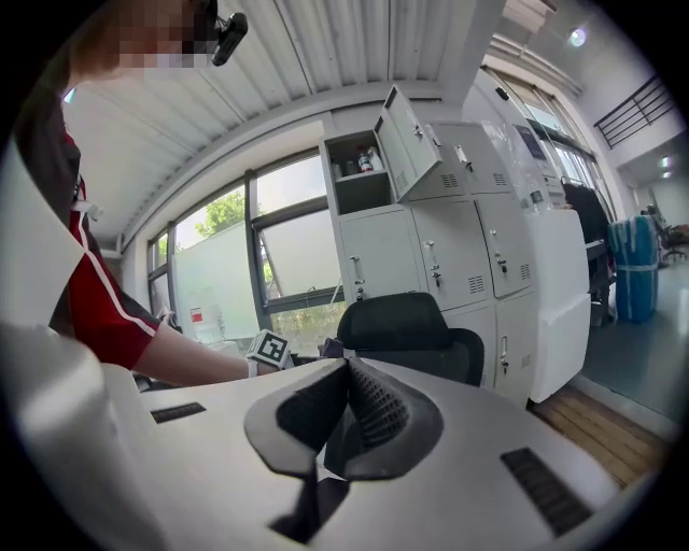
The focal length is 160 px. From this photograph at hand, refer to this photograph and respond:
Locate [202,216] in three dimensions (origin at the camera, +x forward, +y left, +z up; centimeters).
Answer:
(170.7, 194.4, 83.5)

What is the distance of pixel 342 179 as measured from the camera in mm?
707

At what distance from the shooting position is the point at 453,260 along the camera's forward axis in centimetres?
58.3

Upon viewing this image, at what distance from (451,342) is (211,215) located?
2612 millimetres

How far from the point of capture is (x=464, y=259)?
1.892 feet

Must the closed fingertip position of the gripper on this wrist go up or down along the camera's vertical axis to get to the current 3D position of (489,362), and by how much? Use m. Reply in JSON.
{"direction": "down", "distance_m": 0.326}

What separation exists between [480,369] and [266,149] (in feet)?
7.356

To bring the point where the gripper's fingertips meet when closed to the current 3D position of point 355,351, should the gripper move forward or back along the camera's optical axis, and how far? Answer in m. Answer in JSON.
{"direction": "forward", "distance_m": 0.459}

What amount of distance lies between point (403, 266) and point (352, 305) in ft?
0.803

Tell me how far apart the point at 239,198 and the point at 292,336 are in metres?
1.684

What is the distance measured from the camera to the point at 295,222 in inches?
60.17

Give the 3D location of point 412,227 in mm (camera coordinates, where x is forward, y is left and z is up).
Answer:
(608, -262, 203)

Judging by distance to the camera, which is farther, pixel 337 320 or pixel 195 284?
pixel 195 284

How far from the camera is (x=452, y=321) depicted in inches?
22.80

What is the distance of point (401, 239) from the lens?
61.3cm

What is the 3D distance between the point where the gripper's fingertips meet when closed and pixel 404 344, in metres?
0.448

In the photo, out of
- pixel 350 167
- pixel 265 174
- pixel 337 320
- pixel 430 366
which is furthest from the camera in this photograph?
pixel 265 174

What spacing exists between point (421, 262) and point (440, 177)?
15.88 inches

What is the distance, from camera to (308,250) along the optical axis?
152.0 centimetres

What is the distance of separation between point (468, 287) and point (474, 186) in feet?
1.515

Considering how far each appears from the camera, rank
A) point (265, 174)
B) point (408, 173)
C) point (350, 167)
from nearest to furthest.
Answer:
1. point (408, 173)
2. point (350, 167)
3. point (265, 174)

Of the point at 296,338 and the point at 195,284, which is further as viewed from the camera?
the point at 195,284

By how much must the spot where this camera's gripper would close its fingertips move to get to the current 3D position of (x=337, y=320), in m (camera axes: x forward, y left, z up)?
(1.353, 0.078, -0.327)

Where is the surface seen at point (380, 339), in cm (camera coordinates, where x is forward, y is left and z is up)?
(51.6, -11.1, -20.2)

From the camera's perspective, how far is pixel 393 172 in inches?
24.13

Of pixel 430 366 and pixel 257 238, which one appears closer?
pixel 430 366

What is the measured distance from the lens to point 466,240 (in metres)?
0.576
